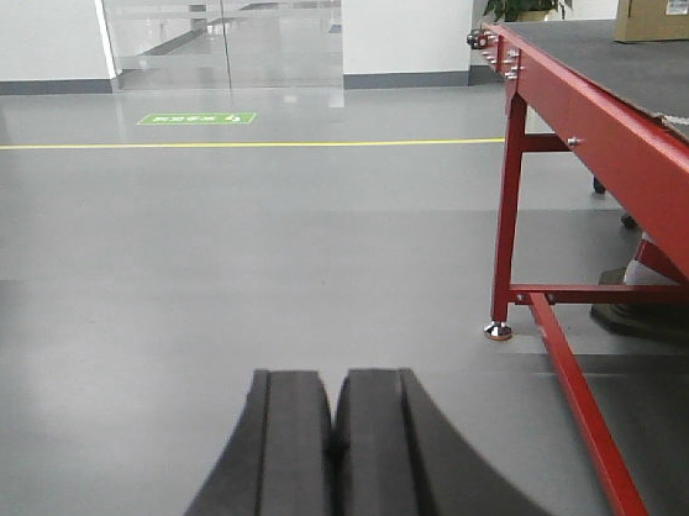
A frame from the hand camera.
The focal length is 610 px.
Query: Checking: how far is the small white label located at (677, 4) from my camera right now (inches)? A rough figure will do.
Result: It's about 55 inches away.
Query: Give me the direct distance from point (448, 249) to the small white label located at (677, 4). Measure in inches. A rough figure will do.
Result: Looks like 40 inches.
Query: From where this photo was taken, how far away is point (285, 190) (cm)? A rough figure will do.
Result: Depth: 274 centimeters.
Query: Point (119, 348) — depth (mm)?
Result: I'd estimate 1696 millimeters.
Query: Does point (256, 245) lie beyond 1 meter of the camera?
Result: yes
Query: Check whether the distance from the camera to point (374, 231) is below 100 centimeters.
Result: no
